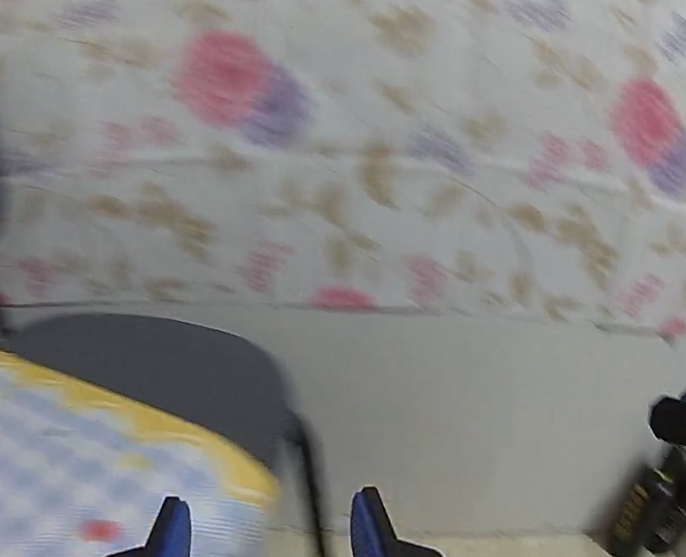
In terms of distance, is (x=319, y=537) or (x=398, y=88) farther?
(x=398, y=88)

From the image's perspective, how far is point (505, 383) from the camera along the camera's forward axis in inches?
26.55

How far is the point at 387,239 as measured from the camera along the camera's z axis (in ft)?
1.983

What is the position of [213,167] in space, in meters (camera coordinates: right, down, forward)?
(-0.142, -0.130, 0.570)

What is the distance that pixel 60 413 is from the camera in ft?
1.053

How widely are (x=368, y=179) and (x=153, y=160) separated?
0.244 metres

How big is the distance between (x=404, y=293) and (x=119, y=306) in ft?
1.191

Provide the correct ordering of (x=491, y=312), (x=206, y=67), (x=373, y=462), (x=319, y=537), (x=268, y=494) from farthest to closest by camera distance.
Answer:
(x=373, y=462), (x=491, y=312), (x=206, y=67), (x=319, y=537), (x=268, y=494)

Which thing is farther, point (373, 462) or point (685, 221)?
point (373, 462)

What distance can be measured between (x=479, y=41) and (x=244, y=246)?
36.2cm

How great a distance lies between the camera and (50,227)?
1.934ft

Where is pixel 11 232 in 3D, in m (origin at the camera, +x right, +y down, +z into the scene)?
(-0.430, -0.081, 0.589)

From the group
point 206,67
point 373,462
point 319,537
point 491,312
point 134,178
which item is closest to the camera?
point 319,537

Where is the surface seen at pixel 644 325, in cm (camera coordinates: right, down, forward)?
(42.3, 4.4, 64.0)

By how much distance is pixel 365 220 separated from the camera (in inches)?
23.47

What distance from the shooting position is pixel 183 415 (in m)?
0.323

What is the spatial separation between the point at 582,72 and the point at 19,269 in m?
0.749

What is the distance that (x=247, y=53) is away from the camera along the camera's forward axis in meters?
0.525

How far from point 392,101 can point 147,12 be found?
28.6 cm

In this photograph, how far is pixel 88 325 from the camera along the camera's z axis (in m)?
0.449

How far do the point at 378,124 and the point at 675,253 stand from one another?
16.75 inches

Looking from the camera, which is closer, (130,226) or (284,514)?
(130,226)

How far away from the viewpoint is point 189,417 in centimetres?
32.1
